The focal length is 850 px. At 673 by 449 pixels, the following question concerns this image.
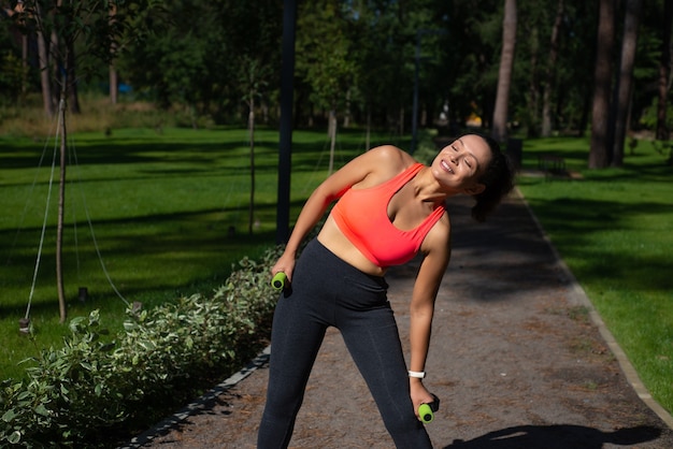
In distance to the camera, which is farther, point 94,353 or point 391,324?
point 94,353

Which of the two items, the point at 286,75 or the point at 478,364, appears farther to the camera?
the point at 286,75

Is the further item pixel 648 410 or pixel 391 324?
pixel 648 410

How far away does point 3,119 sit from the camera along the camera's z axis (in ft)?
132

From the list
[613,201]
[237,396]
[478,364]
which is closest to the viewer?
[237,396]

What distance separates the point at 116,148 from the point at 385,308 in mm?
32242

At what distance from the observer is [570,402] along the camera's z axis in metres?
5.82

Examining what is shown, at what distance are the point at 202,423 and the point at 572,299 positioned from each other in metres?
5.36

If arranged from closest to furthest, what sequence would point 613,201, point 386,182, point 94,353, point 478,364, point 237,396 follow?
point 386,182, point 94,353, point 237,396, point 478,364, point 613,201

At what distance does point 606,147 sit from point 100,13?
78.2ft

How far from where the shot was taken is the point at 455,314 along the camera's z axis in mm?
8445

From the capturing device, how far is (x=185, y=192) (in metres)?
18.8

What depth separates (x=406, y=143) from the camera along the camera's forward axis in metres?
40.8

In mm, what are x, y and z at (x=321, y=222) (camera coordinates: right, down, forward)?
(-205, -23, 11961)

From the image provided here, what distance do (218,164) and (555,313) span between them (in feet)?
64.8

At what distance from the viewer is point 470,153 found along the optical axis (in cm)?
320

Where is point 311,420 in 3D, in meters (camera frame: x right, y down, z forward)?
(-0.16, 1.23, 5.30)

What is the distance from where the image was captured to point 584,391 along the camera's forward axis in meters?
6.07

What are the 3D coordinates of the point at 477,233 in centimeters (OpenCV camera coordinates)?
(236, 15, 1417)

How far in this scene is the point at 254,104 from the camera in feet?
45.6

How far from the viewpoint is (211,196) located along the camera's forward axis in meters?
18.4

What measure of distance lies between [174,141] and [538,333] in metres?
34.9

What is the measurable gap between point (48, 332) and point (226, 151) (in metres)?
26.9
